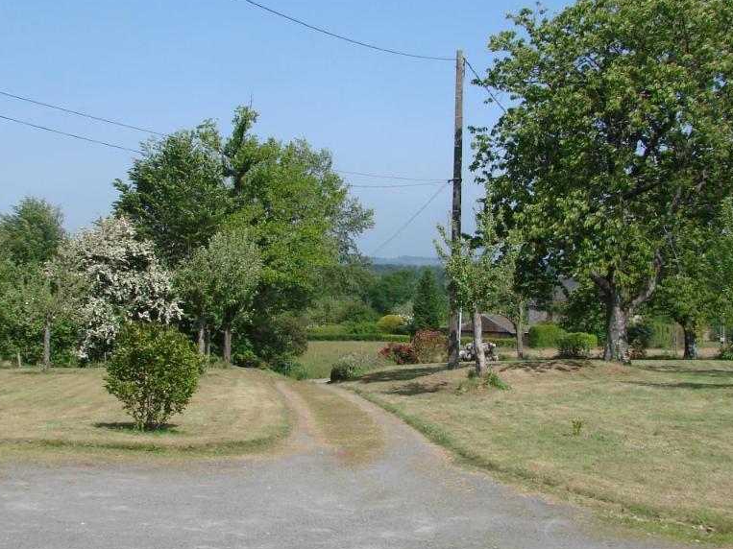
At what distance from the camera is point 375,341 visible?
7493 cm

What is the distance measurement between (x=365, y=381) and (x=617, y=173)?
11.6 meters

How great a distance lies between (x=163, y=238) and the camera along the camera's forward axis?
39828 millimetres

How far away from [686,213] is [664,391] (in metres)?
8.82

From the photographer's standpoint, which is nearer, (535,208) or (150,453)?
(150,453)

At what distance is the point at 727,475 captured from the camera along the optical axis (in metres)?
12.9

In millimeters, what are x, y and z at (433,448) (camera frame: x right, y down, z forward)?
(1212, 3172, 15972)

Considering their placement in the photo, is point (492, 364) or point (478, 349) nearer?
point (478, 349)

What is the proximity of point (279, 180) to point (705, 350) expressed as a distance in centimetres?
3087

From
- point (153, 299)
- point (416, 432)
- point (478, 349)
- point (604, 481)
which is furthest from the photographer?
point (153, 299)

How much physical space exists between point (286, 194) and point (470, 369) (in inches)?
747

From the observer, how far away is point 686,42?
91.2 ft

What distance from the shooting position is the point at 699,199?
30.5 meters

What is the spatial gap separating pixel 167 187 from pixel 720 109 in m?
22.7

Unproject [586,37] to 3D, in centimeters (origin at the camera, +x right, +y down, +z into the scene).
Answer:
(711, -768, 2847)

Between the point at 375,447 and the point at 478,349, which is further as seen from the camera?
the point at 478,349

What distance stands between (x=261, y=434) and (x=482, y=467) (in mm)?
4643

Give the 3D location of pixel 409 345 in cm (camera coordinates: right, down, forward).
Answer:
(211, 348, 4309)

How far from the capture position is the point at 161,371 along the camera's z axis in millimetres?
15386

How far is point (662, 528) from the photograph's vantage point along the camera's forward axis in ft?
32.8

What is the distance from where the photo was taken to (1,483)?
10.6 m

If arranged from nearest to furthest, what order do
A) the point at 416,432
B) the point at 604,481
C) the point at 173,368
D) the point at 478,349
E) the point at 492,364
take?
the point at 604,481 < the point at 173,368 < the point at 416,432 < the point at 478,349 < the point at 492,364

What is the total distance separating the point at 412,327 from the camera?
71.7m
